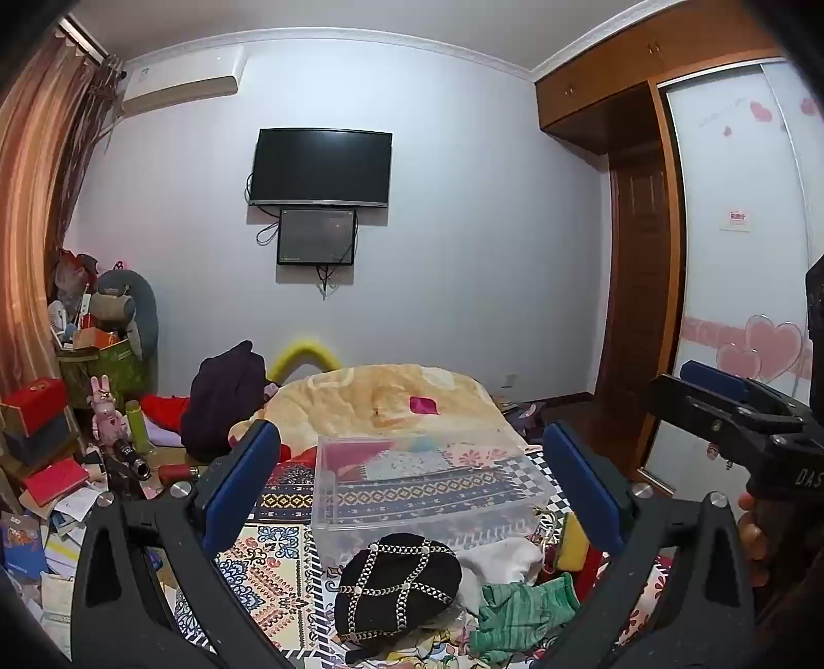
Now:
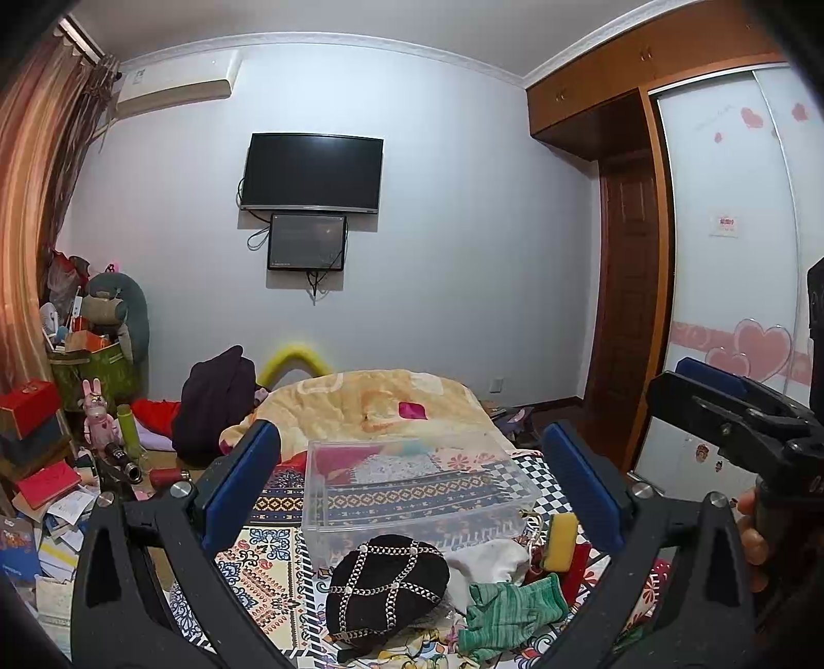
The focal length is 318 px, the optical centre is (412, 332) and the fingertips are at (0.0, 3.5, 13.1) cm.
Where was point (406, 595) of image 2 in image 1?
[417, 596]
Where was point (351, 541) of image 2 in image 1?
[361, 539]
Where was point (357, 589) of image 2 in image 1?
[367, 589]
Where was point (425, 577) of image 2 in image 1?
[437, 576]
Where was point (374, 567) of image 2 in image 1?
[384, 566]
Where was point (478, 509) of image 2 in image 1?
[490, 507]
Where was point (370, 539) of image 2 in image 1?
[381, 537]
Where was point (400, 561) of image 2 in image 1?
[411, 560]
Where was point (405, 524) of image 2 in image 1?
[416, 522]
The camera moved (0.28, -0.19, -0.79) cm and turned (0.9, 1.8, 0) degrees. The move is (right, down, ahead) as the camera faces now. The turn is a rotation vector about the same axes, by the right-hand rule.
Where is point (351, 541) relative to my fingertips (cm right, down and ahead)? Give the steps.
Same point in image 1: (361, 539)
Lens distortion: too large to triangulate
Depth ≈ 25.4 cm
Right of the camera ≈ -5.9 cm
Down from the camera ≈ 20.2 cm
Offset = (right, down, depth) - fingertips = (-5.9, 20.2, 25.4) - (0.0, 3.5, 13.1) = (-5.9, 16.7, 12.3) cm
Between the fingers? no
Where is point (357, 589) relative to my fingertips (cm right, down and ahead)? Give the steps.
Same point in image 1: (367, 589)
Lens distortion: too large to triangulate
Depth ≈ 20.6 cm
Right of the camera ≈ -4.8 cm
Down from the camera ≈ 22.5 cm
Offset = (right, down, depth) - fingertips = (-4.8, 22.5, 20.6) - (0.0, 3.5, 13.1) = (-4.8, 19.0, 7.5) cm
Between the fingers? no
